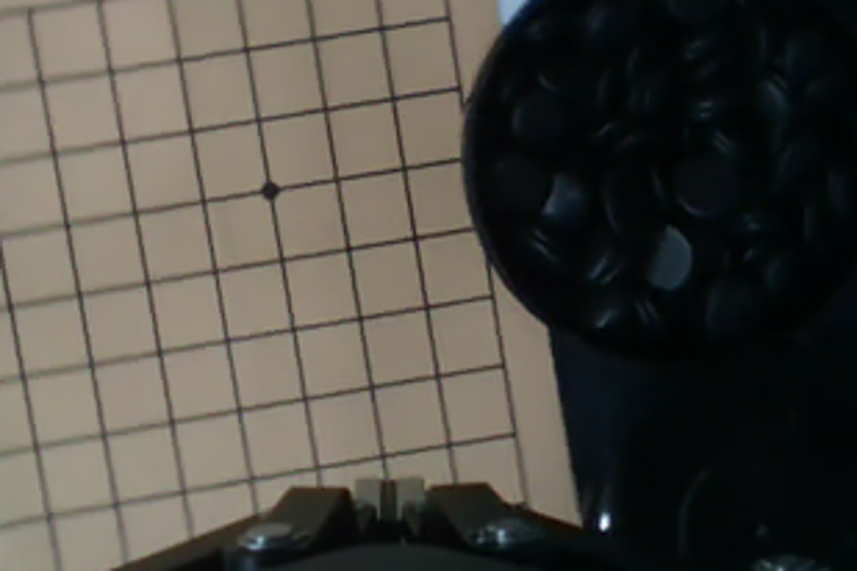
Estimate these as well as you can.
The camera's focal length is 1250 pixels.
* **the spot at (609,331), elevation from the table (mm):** 41
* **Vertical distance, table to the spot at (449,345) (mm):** 0
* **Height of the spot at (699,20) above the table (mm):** 37
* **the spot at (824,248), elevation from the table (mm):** 45
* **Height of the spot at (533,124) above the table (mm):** 35
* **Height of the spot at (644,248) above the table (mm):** 37
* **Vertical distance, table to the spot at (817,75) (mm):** 41
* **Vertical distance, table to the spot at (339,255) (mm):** 0
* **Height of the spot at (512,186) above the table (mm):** 36
